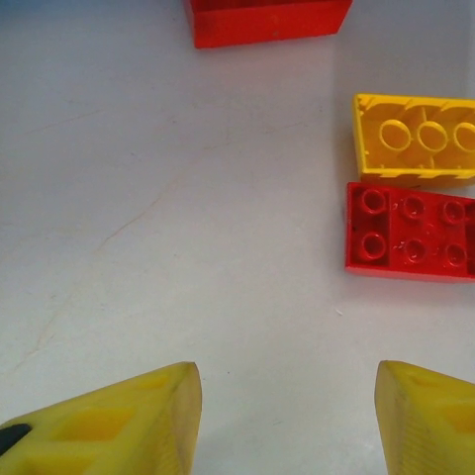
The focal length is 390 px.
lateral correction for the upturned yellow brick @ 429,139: Right
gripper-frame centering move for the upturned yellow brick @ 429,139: 56 millimeters right / 41 millimeters up
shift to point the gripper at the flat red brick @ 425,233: 51 millimeters right / 12 millimeters up
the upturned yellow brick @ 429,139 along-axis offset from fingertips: 85 millimeters
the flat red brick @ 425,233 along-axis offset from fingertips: 60 millimeters
